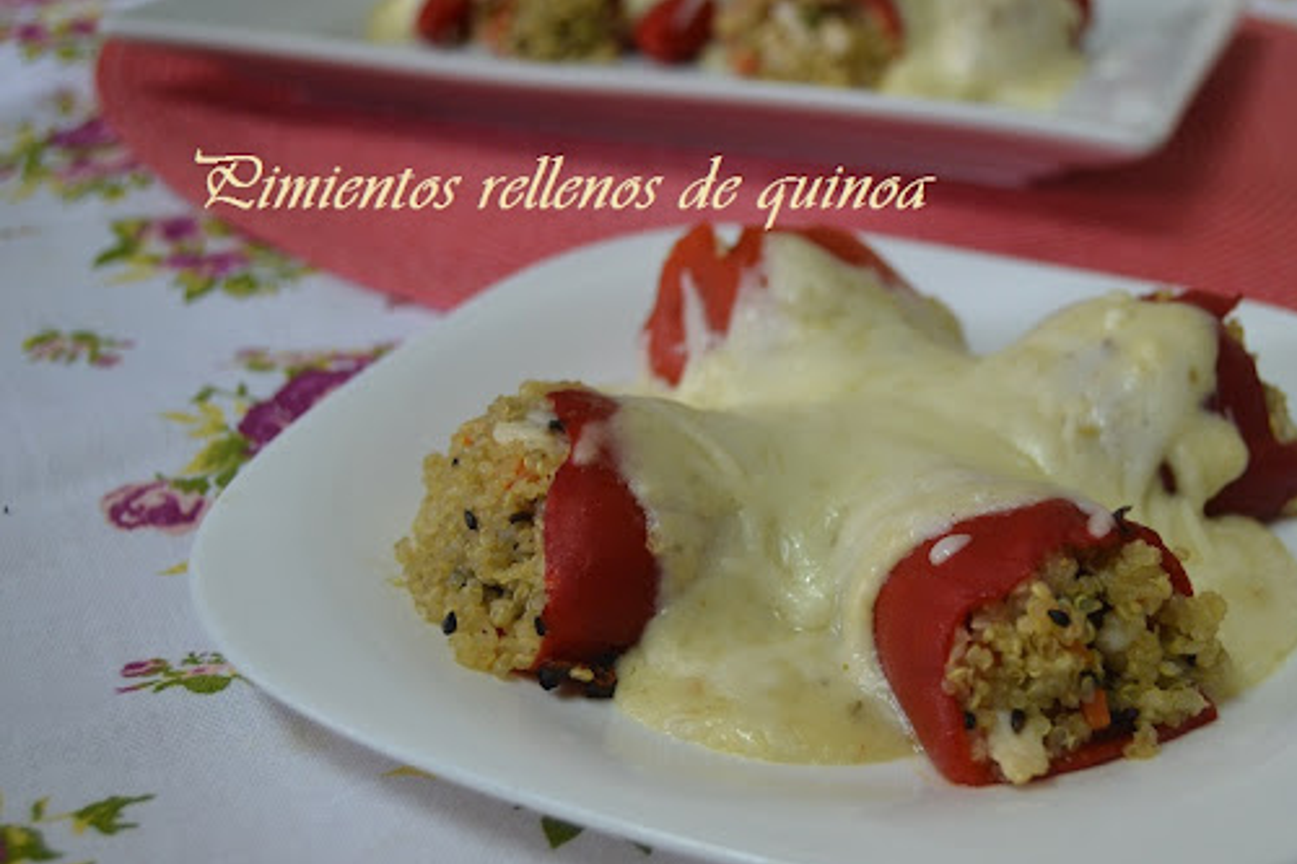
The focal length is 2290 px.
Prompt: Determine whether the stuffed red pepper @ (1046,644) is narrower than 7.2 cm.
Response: Yes.

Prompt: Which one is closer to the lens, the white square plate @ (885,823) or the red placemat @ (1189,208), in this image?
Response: white square plate

